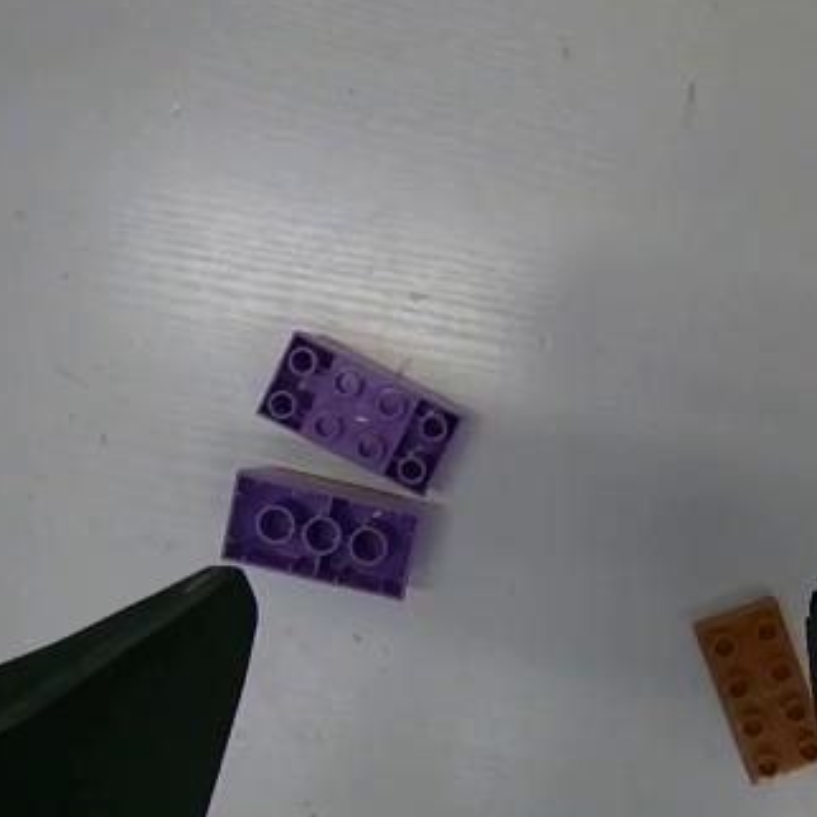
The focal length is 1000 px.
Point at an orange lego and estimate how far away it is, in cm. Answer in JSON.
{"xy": [767, 701], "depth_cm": 36.2}
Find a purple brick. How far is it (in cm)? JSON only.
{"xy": [356, 409], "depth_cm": 33.2}
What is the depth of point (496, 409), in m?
0.351
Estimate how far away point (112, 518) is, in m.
0.356
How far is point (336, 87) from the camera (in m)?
0.334
